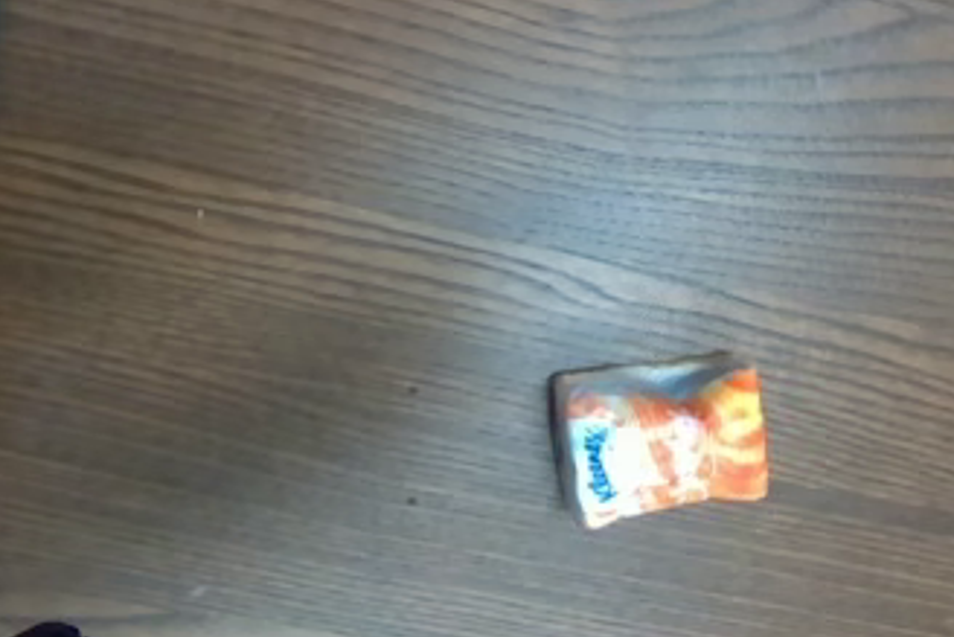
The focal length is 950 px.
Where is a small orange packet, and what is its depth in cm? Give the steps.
Pixel: (658, 429)
Edges: (557, 453), (764, 425)
Apparent span = sqrt((764 - 557)**2 + (453 - 425)**2) = 209 px
Physical span ~ 7.7 cm
Depth = focal length * physical span / apparent span = 950 * 7.7 / 209 = 35.0 cm
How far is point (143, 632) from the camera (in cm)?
35.4
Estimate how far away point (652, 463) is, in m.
0.34
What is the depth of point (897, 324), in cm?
38.2
